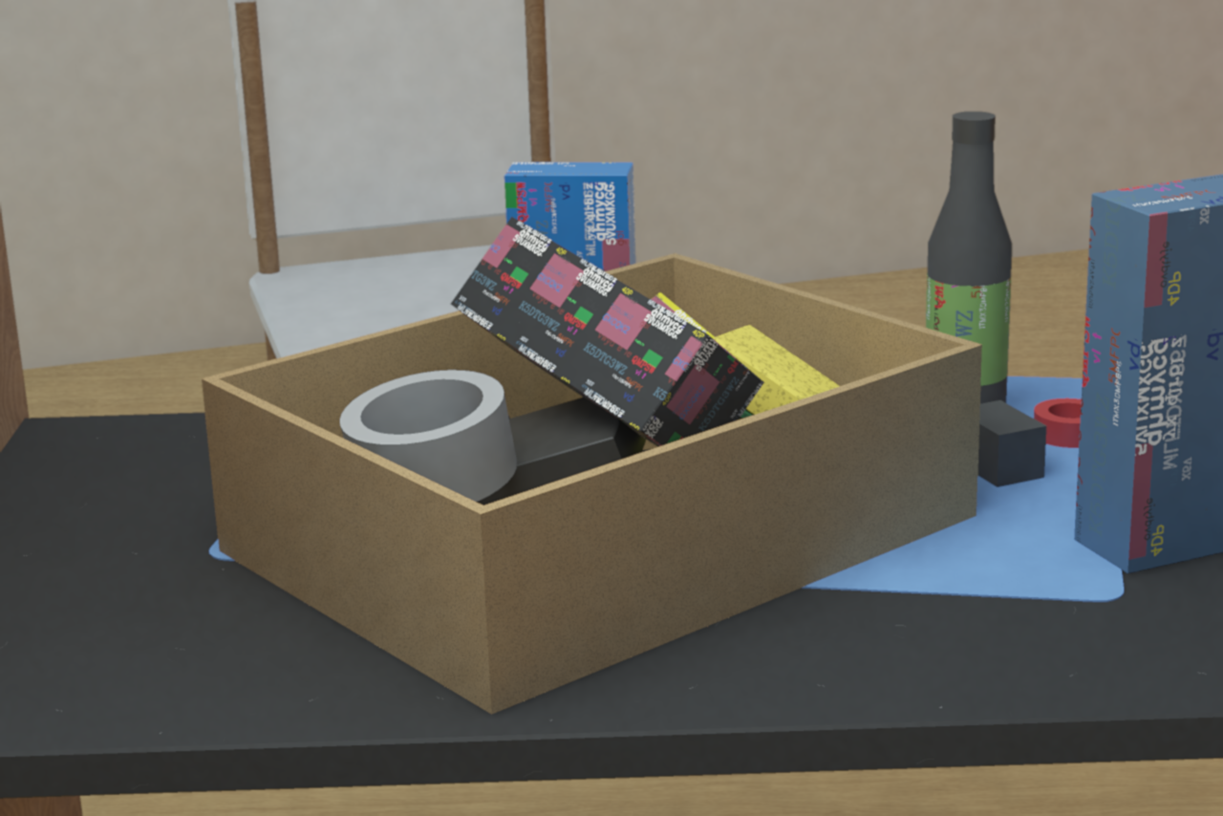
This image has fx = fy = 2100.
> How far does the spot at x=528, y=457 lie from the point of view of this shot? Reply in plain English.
The spot at x=528, y=457 sits about 1.30 m away.
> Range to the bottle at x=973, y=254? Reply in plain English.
That's 1.48 m.
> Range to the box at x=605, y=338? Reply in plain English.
1.30 m, roughly.
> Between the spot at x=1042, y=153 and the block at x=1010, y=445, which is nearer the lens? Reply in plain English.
Looks like the block at x=1010, y=445.
